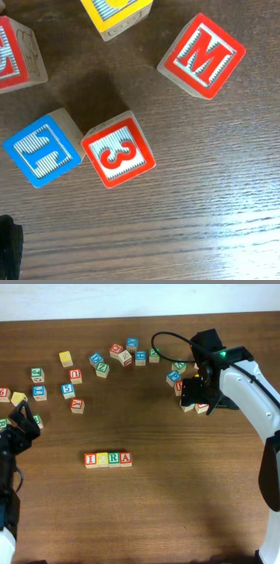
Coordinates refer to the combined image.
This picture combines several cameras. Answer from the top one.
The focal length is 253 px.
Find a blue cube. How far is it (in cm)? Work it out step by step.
Position in the image: (43, 152)
Edge pixels: (32, 123), (64, 173)
Size in the image = √((64 − 32)² + (173 − 123)²) = 59 px
Actual size ≈ 3.0 cm
Depth = focal length × actual size ÷ size in the image = 253 × 3.0 ÷ 59 = 12.9 cm
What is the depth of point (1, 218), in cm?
8.5
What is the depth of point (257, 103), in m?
0.16
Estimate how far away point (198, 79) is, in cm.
12.5
